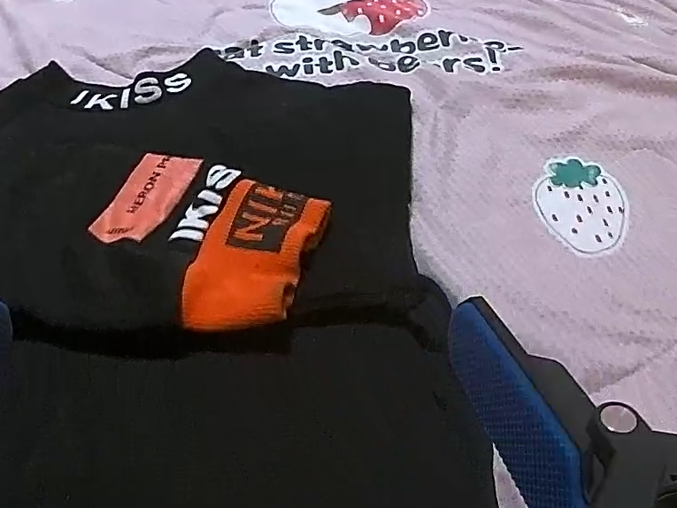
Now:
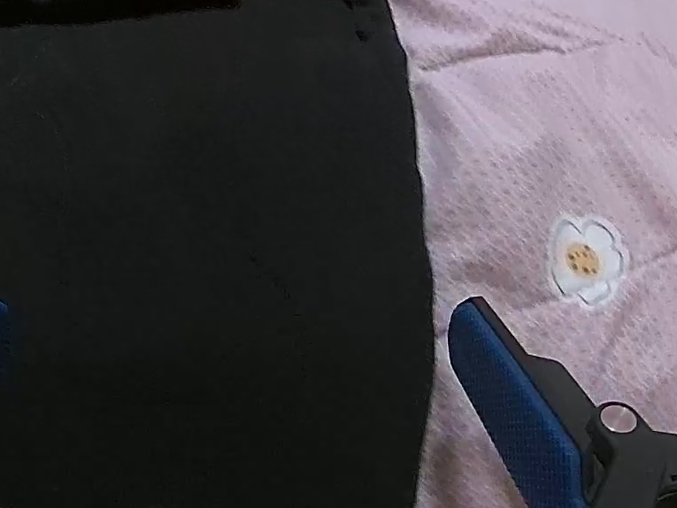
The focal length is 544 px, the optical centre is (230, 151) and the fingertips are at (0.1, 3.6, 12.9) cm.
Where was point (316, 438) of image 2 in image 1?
out of view
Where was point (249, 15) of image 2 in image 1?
[305, 365]
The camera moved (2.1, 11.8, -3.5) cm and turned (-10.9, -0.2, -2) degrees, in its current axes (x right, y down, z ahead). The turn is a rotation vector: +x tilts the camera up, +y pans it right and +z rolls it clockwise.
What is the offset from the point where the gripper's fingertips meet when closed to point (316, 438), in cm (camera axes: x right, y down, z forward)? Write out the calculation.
Match in image 1: out of view, so can't triangulate
Depth by eye: about 13.4 cm
Right of the camera: about 2.4 cm
Down from the camera: about 7.9 cm
Offset = (right, down, depth) - fingertips = (2.4, 7.9, 13.4) - (0.1, 3.6, 12.9) = (2.3, 4.3, 0.5) cm
Between the fingers? no
